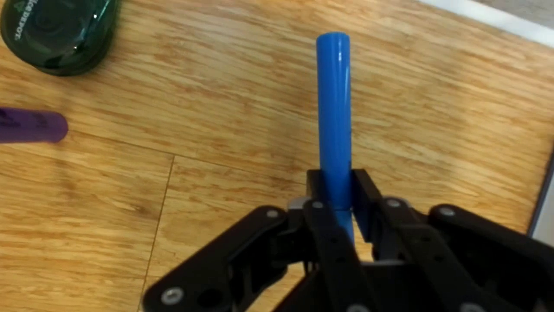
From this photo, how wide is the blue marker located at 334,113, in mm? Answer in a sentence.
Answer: To grasp the blue marker located at 334,113, the gripper must open about 16 millimeters.
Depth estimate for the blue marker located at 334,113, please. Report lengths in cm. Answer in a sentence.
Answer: The blue marker located at 334,113 appears at a camera distance of 15.8 centimeters.
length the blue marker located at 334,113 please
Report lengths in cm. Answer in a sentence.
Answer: Along its longest axis, the blue marker located at 334,113 measures 9.1 centimeters.
